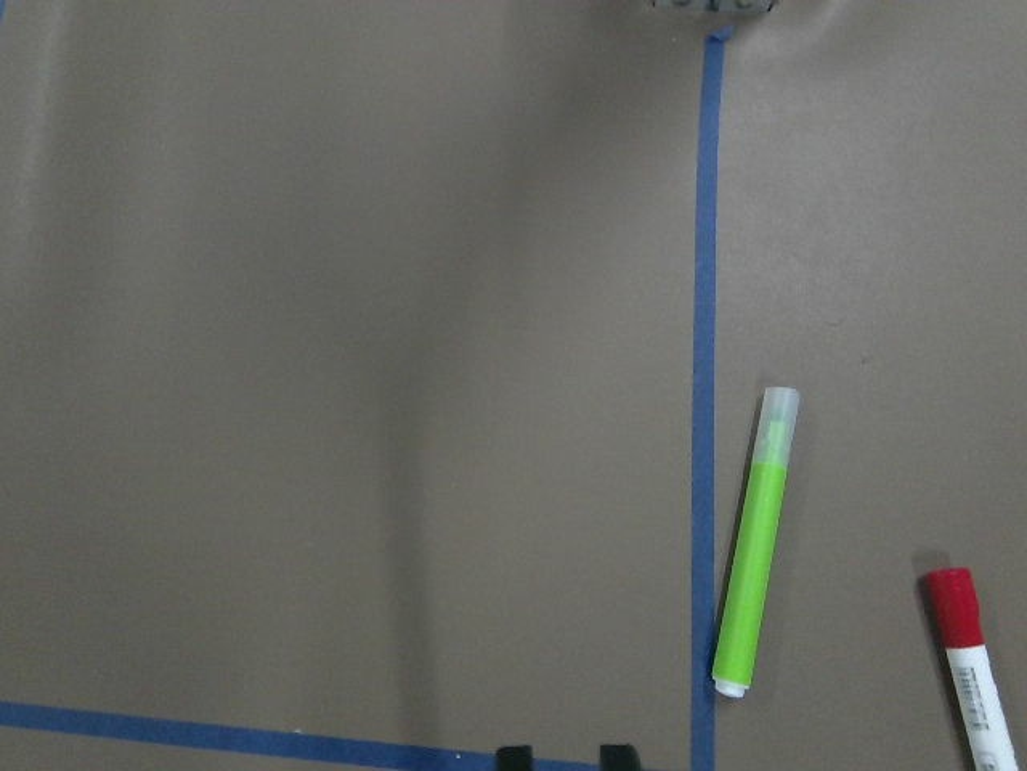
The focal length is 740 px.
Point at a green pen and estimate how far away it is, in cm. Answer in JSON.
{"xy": [761, 509], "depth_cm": 32.9}
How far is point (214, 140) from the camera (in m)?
0.391
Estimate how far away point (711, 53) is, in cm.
38.8
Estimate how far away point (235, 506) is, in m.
0.347
